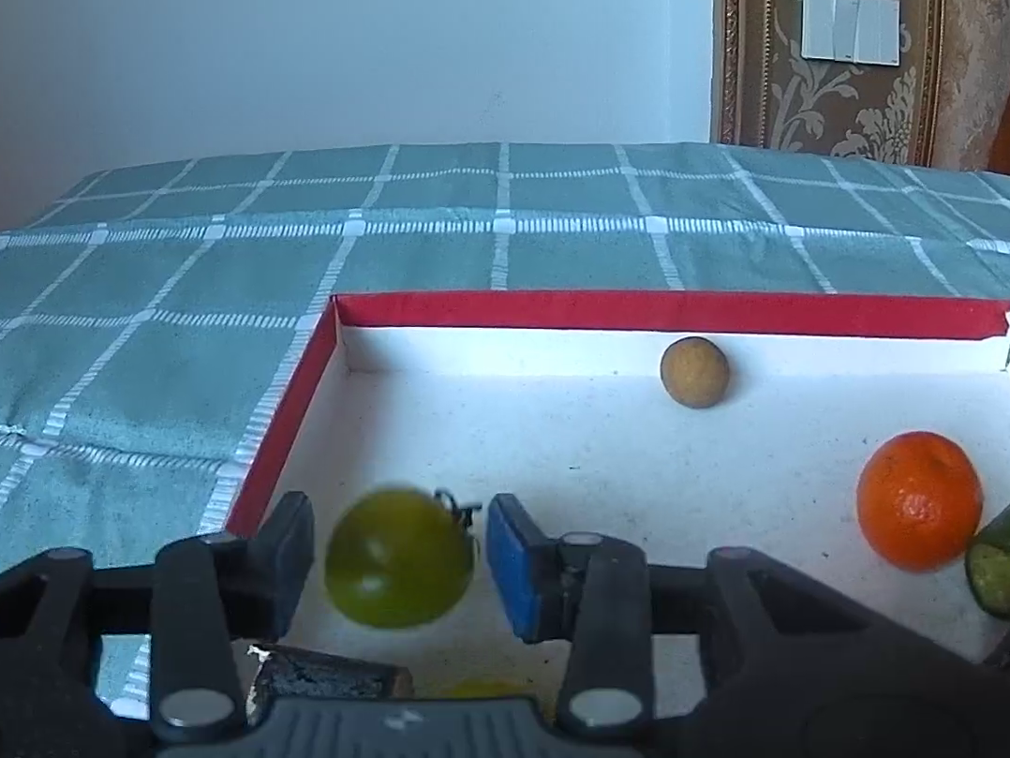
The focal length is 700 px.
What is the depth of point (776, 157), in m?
0.491
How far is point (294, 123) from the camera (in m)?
0.733
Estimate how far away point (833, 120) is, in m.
0.717
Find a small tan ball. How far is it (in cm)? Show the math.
Pixel: (695, 372)
Opposite edges: (695, 336), (695, 408)
Apparent size = 408 - 336 = 72 px
Physical size: about 2.5 cm
Distance = focal length * physical size / apparent size = 700 * 2.5 / 72 = 24.3 cm
